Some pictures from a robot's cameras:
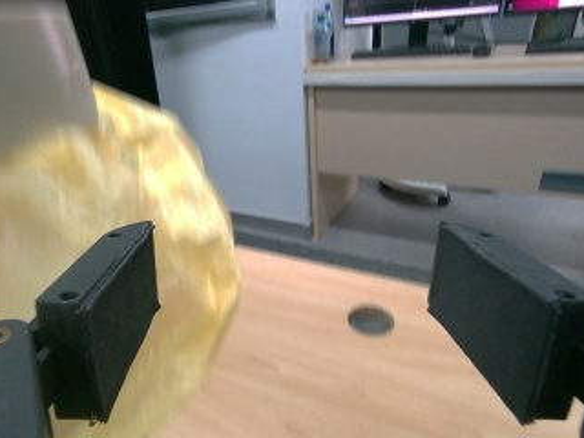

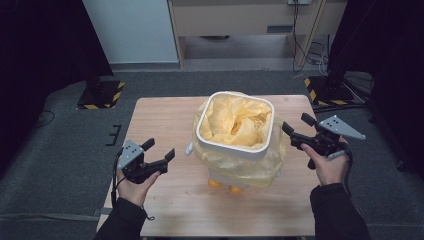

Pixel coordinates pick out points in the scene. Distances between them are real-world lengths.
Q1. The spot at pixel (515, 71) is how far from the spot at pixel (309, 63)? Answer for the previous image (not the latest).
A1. 2.2 feet

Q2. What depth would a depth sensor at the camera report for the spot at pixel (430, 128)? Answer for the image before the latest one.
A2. 4.5 feet

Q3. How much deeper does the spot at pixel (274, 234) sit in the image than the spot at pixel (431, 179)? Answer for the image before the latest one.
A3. 1.2 feet

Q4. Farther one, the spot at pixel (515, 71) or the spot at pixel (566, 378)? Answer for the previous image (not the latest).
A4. the spot at pixel (515, 71)

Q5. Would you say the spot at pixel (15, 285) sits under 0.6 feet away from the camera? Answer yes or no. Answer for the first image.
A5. yes

